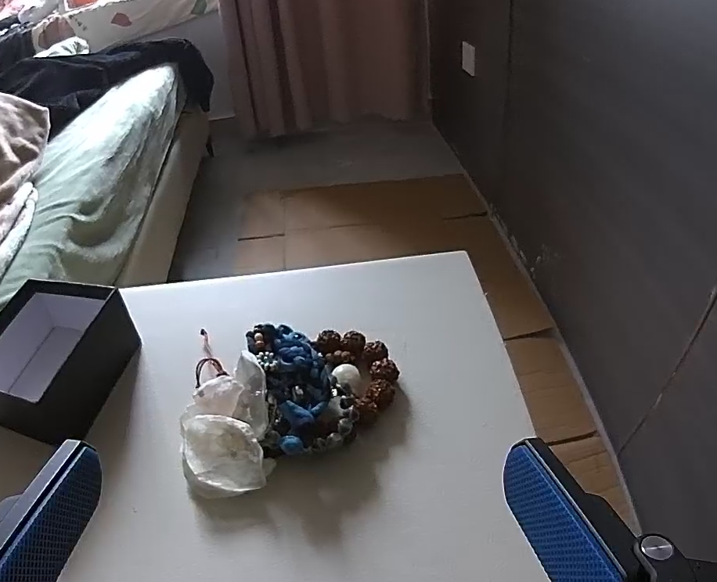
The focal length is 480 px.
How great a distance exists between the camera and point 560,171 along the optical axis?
0.871 m

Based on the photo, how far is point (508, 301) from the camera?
1.031m

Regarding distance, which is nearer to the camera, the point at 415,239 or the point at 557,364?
the point at 557,364

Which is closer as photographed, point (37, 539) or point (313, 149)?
point (37, 539)

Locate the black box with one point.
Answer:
(52, 361)

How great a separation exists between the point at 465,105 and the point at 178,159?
844 mm

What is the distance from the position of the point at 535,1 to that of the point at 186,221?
1088 millimetres

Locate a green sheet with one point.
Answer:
(106, 161)

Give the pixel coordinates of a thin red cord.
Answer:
(210,357)

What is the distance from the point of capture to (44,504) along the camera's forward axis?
71 millimetres

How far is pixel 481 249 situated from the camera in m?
1.170

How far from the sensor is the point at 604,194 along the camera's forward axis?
28.64 inches

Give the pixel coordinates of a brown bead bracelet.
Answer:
(372, 368)

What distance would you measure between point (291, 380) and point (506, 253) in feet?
3.165

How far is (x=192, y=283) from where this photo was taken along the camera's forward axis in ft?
1.377

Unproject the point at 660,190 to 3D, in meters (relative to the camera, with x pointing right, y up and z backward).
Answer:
(0.429, 0.142, -0.574)

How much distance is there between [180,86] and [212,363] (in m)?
1.122

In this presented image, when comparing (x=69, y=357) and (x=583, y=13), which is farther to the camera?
(x=583, y=13)

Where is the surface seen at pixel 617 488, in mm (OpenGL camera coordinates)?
(444, -321, -678)

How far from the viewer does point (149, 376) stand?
1.112 feet

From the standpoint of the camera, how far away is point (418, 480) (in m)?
0.270
